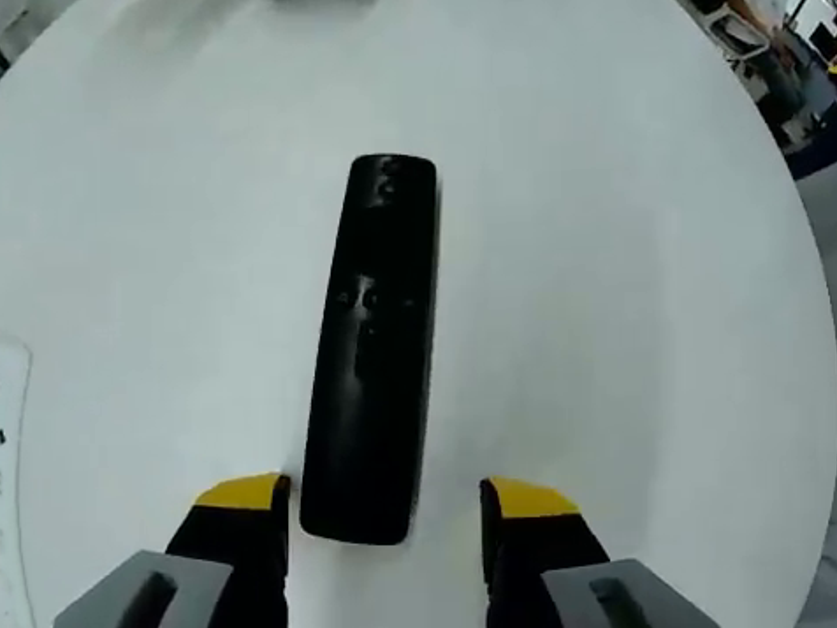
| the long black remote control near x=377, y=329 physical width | 3.7cm |
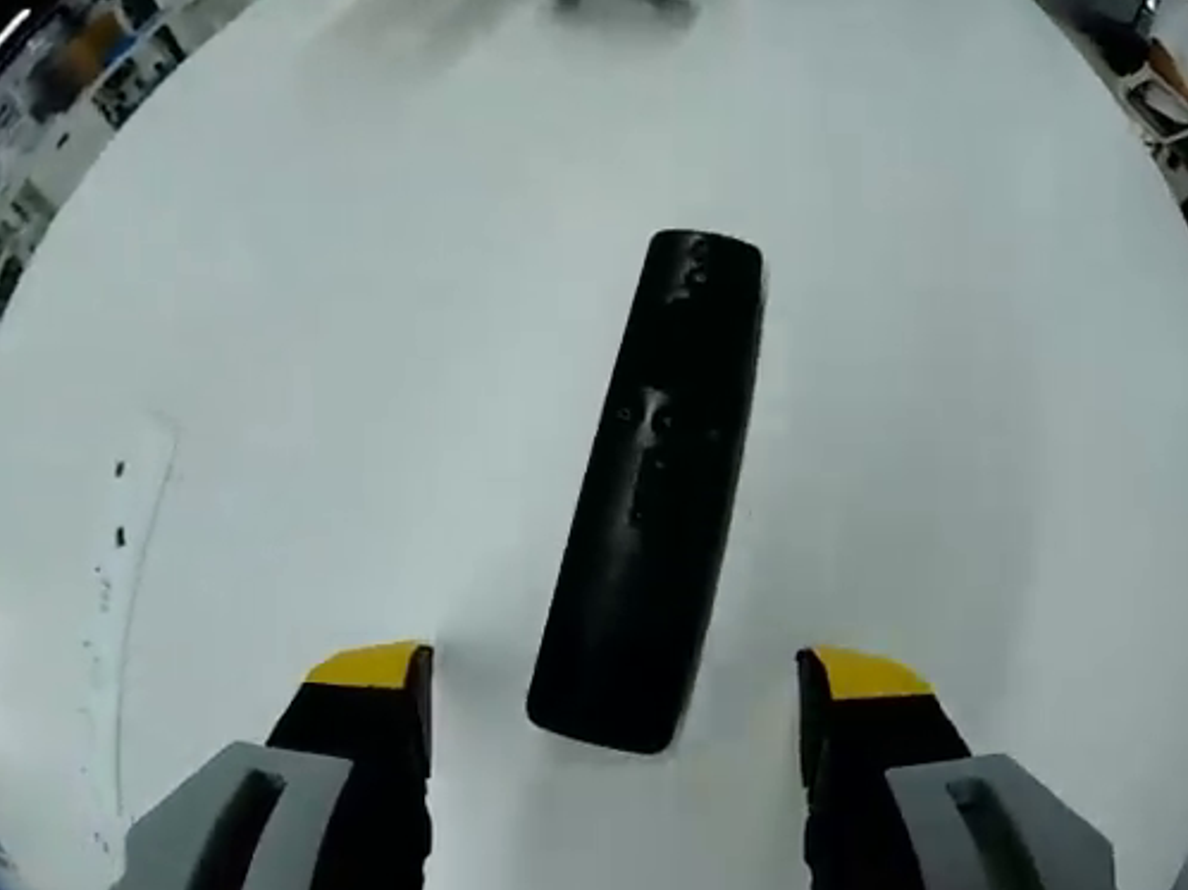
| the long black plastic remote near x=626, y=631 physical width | 3.8cm |
